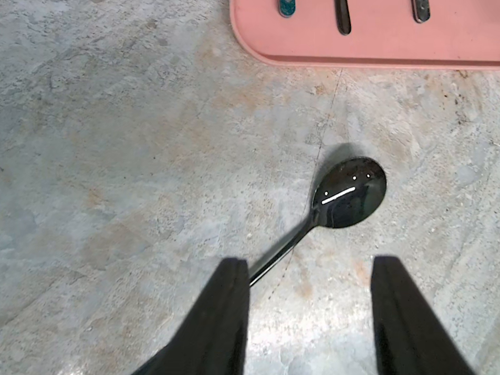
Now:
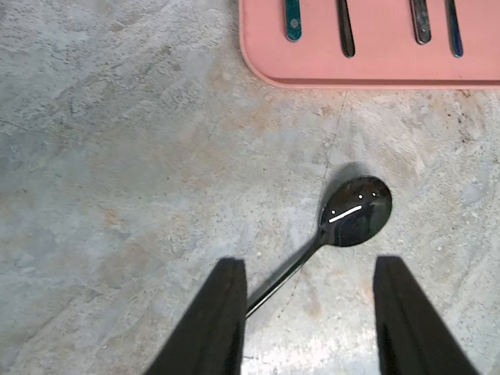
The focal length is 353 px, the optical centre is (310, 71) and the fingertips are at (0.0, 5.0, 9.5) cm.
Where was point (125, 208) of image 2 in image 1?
[110, 188]
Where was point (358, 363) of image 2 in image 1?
[349, 343]
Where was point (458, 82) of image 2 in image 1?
[457, 62]
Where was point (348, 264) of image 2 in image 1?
[340, 246]
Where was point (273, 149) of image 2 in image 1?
[265, 128]
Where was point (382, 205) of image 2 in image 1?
[376, 186]
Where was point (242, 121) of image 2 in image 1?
[232, 99]
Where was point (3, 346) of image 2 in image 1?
out of view
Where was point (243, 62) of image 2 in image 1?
[234, 37]
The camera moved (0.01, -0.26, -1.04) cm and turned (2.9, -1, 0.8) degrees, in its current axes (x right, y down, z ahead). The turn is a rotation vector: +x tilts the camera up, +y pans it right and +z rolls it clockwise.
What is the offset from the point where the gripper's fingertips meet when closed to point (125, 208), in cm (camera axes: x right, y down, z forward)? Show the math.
Same point in image 1: (110, 188)
Lens distortion: small
With the camera's turn undone = (110, 188) rotated by (-2.9, 1, -0.8) degrees = (116, 210)
Disparity in x = 116 - 125 = -9 px, too small to triangulate
Depth by eye ≈ 21.4 cm
Right of the camera ≈ -11.2 cm
Down from the camera ≈ 7.8 cm
From the fingertips = (right, down, depth) - fingertips = (-11.2, 7.8, 21.4) - (0.0, 5.0, 9.5) = (-11.2, 2.8, 11.9) cm
Would the fingertips close on that exact spot? no
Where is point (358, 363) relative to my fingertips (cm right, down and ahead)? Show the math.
Same point in image 1: (349, 343)
Lens distortion: small
With the camera's turn undone = (349, 343) rotated by (-2.9, 1, -0.8) degrees = (361, 373)
Disparity in y = 373 - 363 = 10 px
Pixels from centre = 373 - 71 = 302 px
Depth = (focal length × move down - pixels from centre × move ahead) / disparity = (353 × (-0.26) - 302 × (-1.04)) / 10 = (-91.78 - (-314.08)) / 10 = 222.3 / 10 = 22.2 cm
Right of the camera ≈ 3.1 cm
Down from the camera ≈ 17.2 cm
From the fingertips = (right, down, depth) - fingertips = (3.1, 17.2, 22.2) - (0.0, 5.0, 9.5) = (3.1, 12.2, 12.7) cm
Would the fingertips close on that exact spot? no
